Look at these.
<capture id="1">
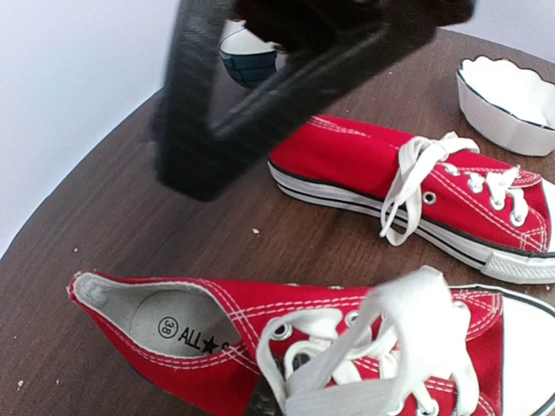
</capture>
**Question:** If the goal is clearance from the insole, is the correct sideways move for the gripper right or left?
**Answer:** right

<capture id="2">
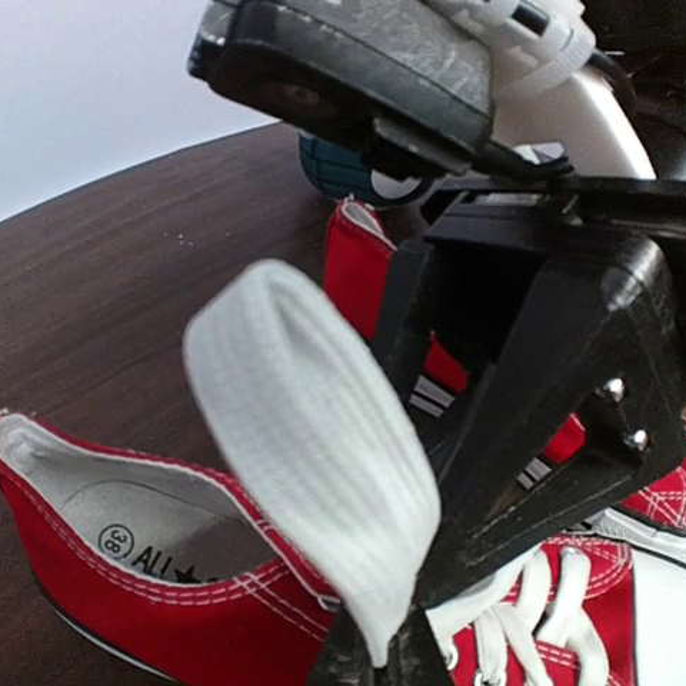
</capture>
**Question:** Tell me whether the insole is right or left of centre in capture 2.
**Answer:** left

